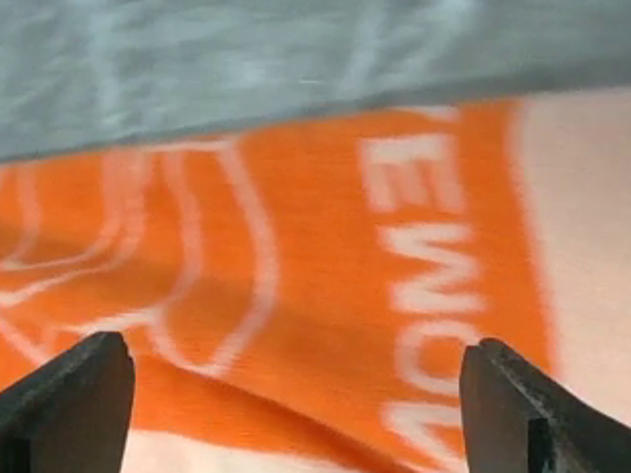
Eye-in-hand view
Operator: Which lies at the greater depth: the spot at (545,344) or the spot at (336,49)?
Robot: the spot at (336,49)
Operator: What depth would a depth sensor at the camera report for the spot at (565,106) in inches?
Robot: 8.8 inches
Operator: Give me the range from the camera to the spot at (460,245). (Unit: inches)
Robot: 9.8 inches
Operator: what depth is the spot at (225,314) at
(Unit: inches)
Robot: 11.2 inches
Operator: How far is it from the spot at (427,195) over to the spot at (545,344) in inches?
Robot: 2.1 inches
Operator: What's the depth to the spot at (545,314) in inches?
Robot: 9.4 inches
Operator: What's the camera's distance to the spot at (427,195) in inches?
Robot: 9.8 inches
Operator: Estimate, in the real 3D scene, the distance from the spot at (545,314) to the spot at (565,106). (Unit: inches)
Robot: 2.2 inches
